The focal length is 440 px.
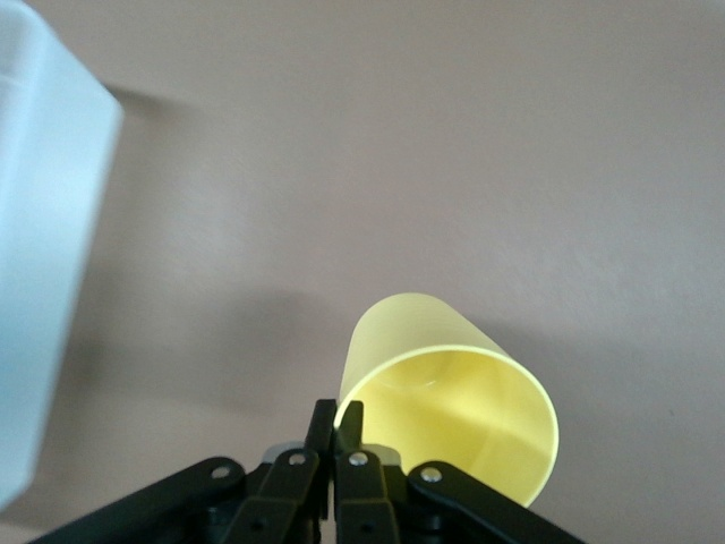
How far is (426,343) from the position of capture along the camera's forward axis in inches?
5.54

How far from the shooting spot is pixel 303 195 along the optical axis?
33.4 centimetres

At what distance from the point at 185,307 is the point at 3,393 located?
117 mm

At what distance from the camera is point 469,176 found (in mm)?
341

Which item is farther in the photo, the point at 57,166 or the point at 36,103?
the point at 57,166

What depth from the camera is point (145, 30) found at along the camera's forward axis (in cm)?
32.7

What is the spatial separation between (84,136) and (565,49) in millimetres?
359

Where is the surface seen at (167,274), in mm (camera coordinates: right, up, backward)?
(-149, 2, -328)

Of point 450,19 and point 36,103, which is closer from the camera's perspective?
point 36,103

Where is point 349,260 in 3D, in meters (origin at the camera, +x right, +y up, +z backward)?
(-0.013, 0.013, -0.336)

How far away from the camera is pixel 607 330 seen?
1.142 ft

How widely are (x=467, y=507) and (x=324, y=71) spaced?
32.0 centimetres

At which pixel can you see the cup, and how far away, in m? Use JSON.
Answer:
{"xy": [451, 406], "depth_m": 0.216}

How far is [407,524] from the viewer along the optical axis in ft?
0.358

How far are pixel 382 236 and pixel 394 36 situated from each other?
15.5 cm

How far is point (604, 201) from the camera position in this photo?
0.347 meters

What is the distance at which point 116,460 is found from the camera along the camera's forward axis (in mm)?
327

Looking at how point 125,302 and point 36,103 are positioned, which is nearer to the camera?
point 36,103
